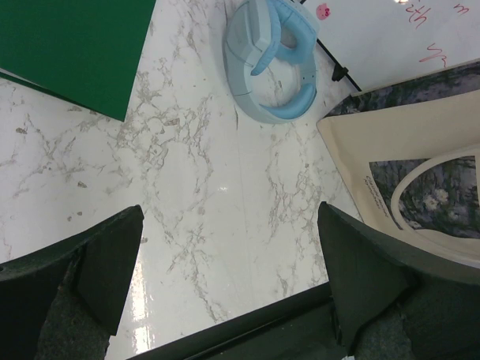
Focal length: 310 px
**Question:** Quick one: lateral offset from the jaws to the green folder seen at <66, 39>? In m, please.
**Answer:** left by 0.185 m

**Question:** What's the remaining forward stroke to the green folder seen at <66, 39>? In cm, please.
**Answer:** around 25.6 cm

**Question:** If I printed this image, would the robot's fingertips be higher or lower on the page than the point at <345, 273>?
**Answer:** higher

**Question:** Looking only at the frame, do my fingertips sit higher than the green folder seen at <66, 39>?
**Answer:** no

